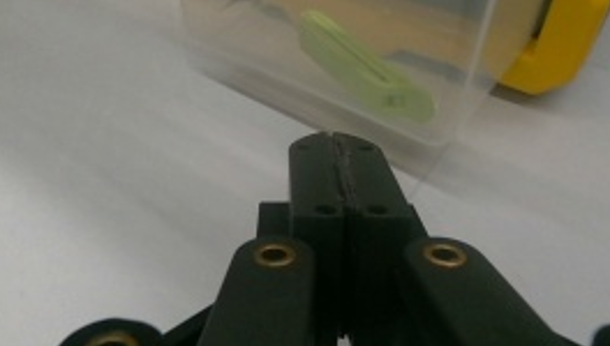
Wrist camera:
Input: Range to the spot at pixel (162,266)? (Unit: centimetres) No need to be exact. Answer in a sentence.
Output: The distance from the camera to the spot at pixel (162,266) is 15 cm.
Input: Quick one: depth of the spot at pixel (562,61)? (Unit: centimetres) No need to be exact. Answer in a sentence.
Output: The camera sees the spot at pixel (562,61) at a depth of 19 cm.
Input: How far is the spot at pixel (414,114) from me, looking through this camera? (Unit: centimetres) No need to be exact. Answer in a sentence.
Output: The depth at the spot at pixel (414,114) is 15 cm.
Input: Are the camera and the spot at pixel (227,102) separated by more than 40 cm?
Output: No.
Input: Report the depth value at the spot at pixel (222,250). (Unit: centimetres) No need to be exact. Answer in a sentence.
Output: The camera sees the spot at pixel (222,250) at a depth of 16 cm.
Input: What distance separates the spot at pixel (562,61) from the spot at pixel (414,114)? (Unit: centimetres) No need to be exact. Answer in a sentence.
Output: The distance from the spot at pixel (562,61) to the spot at pixel (414,114) is 8 cm.
